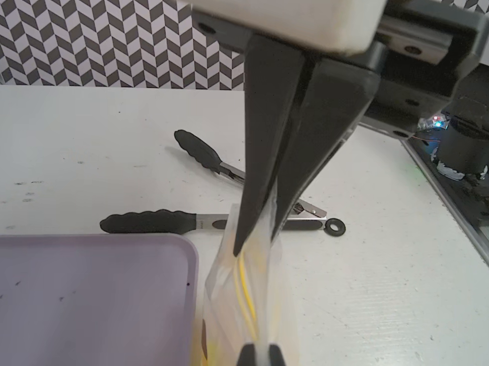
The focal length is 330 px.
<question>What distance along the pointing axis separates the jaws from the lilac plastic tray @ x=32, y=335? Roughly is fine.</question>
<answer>Still 12 cm.</answer>
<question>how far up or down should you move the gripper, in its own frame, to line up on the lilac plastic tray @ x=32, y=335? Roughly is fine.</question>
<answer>Shift 15 cm down.</answer>
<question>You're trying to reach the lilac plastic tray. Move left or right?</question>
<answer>Left, that's it.</answer>
